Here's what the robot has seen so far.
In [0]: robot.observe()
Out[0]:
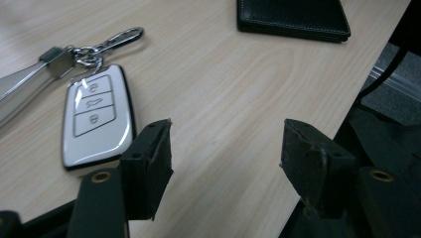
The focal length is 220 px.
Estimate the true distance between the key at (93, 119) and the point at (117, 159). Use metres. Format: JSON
{"result_m": 0.027}
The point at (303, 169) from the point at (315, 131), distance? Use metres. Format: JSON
{"result_m": 0.016}
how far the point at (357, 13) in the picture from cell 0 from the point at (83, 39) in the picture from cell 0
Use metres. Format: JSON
{"result_m": 0.261}
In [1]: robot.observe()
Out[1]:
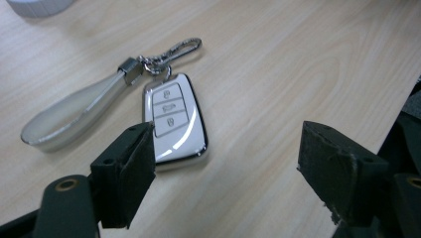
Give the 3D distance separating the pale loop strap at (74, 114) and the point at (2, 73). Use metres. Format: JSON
{"result_m": 0.088}
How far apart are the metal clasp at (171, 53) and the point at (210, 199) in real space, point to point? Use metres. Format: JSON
{"result_m": 0.123}
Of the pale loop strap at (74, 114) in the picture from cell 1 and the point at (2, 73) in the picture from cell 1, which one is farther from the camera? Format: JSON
{"result": "point at (2, 73) in the picture from cell 1"}
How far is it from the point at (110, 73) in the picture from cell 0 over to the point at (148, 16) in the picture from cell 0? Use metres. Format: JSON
{"result_m": 0.081}
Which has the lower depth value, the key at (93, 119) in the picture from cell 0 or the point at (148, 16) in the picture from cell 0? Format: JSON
{"result": "key at (93, 119) in the picture from cell 0"}
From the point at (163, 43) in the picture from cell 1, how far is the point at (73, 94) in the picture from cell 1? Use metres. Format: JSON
{"result_m": 0.085}
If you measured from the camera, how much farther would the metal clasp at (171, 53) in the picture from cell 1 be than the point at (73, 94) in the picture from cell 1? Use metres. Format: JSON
{"result_m": 0.034}
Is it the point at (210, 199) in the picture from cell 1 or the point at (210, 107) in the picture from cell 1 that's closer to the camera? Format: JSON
{"result": "point at (210, 199) in the picture from cell 1"}
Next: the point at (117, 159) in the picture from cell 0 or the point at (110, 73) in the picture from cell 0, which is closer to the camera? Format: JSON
{"result": "point at (117, 159) in the picture from cell 0"}
